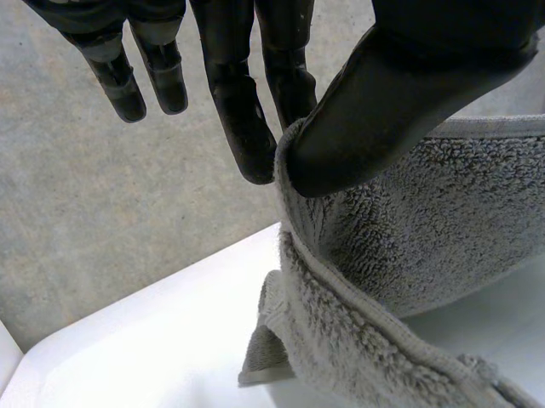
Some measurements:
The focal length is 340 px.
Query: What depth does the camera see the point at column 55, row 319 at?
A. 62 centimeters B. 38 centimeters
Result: A
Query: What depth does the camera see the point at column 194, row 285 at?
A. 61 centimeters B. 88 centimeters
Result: A
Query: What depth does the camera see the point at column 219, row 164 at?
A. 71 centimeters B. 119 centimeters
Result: A
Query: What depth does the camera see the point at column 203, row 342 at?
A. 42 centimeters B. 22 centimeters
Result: A
